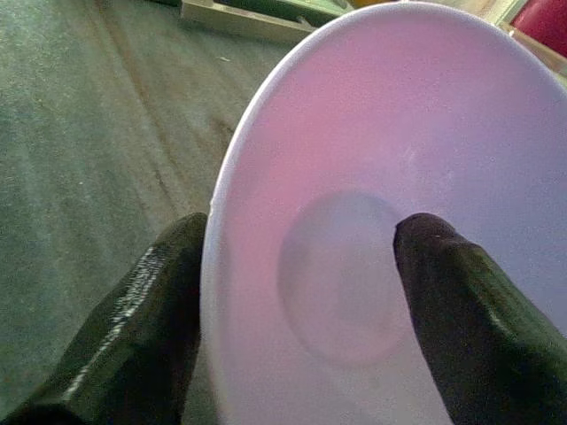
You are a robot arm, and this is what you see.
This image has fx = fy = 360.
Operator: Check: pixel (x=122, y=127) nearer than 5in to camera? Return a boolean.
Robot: false
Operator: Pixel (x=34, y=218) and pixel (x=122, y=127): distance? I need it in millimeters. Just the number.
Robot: 59
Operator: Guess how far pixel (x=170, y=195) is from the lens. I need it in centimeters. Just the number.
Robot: 14.8
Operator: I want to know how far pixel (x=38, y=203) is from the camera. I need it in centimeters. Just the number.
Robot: 12.4
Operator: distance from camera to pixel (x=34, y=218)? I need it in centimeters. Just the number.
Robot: 12.0
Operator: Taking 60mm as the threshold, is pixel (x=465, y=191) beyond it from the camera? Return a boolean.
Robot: true
